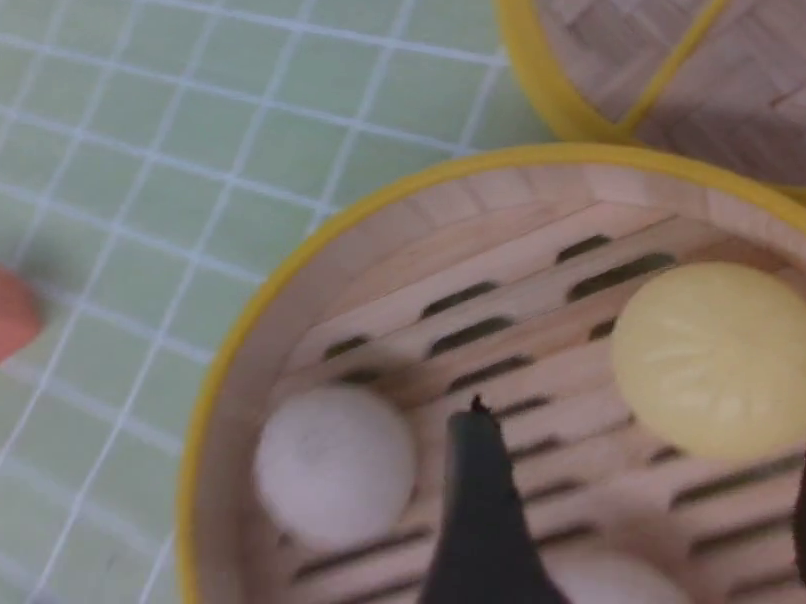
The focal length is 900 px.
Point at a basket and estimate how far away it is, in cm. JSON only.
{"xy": [447, 300], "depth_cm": 31.4}
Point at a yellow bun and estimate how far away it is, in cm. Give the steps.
Pixel: (718, 342)
Endpoints: (677, 446), (765, 273)
Apparent span = sqrt((765 - 677)^2 + (446 - 273)^2) = 194 px
True span: about 5.4 cm
Distance = focal length * true span / apparent span = 900 * 5.4 / 194 = 25.1 cm
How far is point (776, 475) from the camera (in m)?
0.25
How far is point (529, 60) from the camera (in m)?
0.33
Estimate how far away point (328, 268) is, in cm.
31.0
